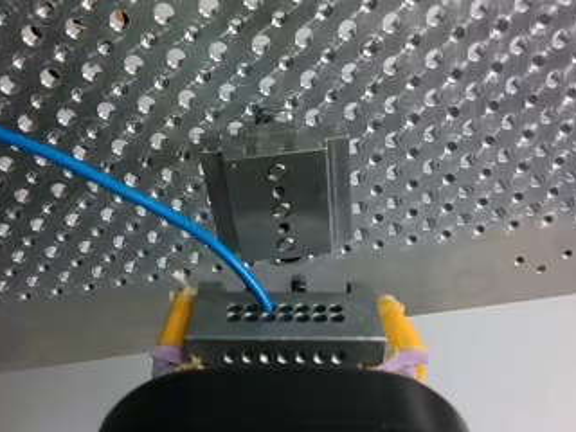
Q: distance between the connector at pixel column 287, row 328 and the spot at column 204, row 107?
0.178m

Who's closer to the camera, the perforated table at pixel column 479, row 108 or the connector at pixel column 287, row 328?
the connector

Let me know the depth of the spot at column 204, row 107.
0.267m

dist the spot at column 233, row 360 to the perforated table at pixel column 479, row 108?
0.214m

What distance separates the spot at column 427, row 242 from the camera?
0.327m

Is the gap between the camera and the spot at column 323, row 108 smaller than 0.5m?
yes

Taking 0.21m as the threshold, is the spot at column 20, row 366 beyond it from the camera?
yes

